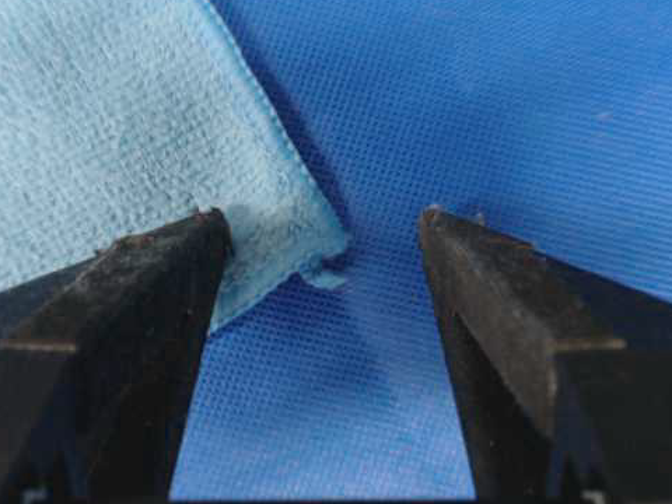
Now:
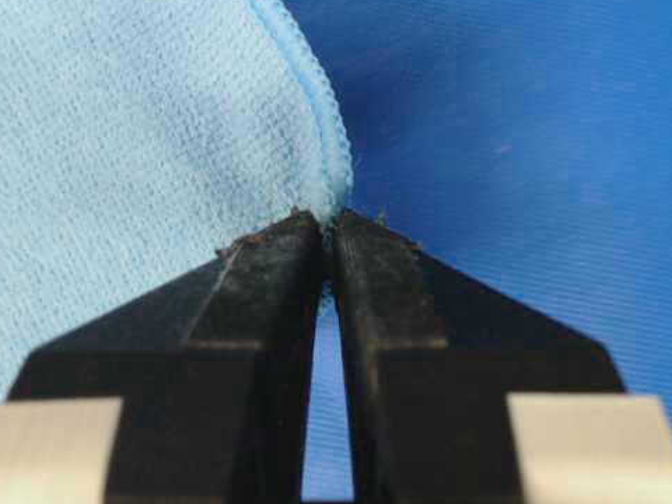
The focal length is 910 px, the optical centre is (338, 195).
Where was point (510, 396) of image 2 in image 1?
on the gripper
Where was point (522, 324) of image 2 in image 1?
on the gripper
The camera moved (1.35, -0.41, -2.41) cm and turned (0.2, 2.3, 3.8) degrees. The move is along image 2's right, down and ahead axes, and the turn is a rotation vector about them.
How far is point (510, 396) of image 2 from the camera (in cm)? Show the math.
Same point in image 1: it moves with the camera, so can't triangulate
Depth by eye: about 7.8 cm
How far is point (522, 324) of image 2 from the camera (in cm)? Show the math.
Same point in image 1: it moves with the camera, so can't triangulate
Depth by eye: about 9.3 cm
